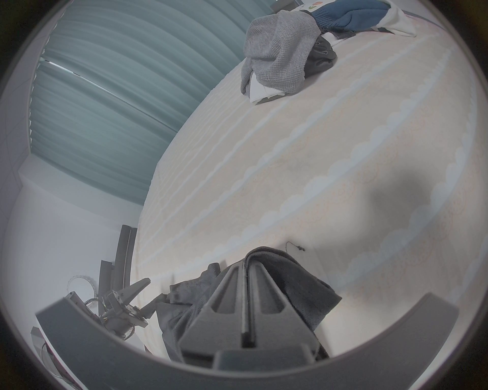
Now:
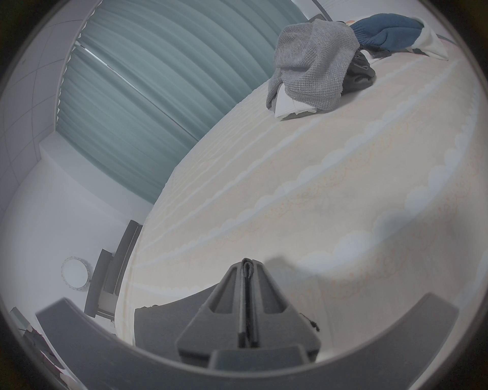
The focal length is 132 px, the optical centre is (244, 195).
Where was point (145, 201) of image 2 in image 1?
[133, 204]
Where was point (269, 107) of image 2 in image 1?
[244, 93]
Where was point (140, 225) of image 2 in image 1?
[133, 228]
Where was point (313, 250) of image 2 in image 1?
[289, 195]
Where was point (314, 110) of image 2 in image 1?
[283, 94]
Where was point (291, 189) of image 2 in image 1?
[269, 158]
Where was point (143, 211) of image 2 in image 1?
[133, 213]
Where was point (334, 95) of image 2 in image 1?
[298, 80]
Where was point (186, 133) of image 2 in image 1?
[164, 127]
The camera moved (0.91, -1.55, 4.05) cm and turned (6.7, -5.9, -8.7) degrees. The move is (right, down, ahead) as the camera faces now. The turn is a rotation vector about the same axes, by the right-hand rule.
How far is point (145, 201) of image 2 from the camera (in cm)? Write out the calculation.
Match in image 1: (133, 204)
Lens distortion: too large to triangulate
Depth ~ 205.6 cm
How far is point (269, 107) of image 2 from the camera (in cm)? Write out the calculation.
Match in image 1: (244, 93)
Lens distortion: too large to triangulate
Depth ~ 29.8 cm
